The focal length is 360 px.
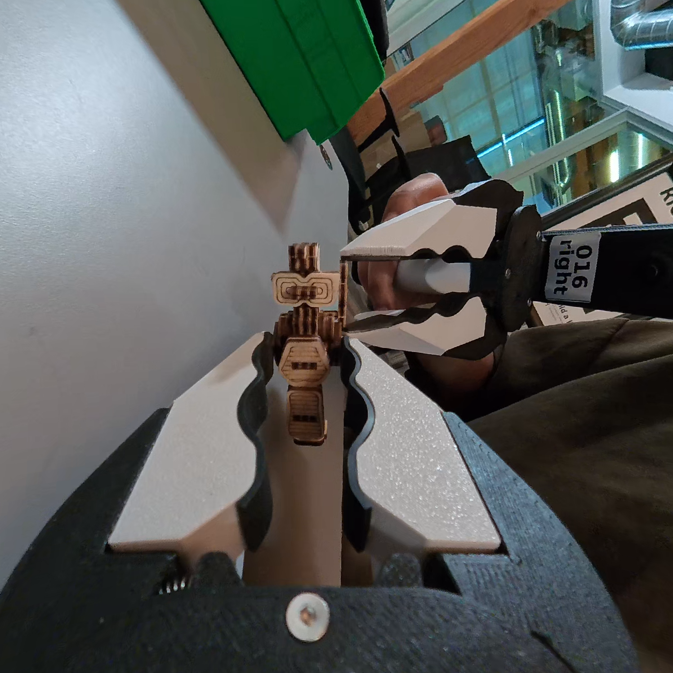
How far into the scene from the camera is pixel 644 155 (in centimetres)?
345.7

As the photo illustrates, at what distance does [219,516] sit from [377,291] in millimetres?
200

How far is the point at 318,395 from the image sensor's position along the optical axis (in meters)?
0.135

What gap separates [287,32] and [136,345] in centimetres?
30.0

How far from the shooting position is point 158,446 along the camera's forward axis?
0.077m

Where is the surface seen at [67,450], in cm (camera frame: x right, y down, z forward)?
(-7.3, 3.1, 9.1)

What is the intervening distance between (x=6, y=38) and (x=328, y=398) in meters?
0.216

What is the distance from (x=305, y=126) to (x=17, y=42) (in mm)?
251

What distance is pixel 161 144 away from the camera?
0.183 meters

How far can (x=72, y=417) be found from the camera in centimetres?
9.5

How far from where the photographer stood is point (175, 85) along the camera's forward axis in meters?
0.218

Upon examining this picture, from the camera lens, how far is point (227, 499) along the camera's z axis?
0.217 ft

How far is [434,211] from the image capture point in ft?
0.558

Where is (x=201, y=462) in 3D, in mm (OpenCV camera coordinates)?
(-30, 28, 74)

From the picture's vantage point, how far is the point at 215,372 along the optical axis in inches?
4.13

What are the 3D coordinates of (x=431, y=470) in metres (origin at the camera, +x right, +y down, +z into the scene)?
(0.020, 0.029, 0.076)

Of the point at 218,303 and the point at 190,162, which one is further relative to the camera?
the point at 190,162

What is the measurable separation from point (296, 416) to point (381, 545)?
76mm

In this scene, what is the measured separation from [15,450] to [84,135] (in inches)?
4.78
